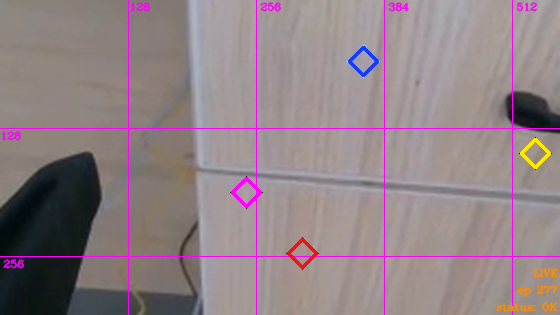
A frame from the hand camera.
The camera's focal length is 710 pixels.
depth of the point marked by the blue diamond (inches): 14
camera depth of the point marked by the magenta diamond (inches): 17
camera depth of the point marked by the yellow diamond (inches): 15
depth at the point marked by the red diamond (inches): 18
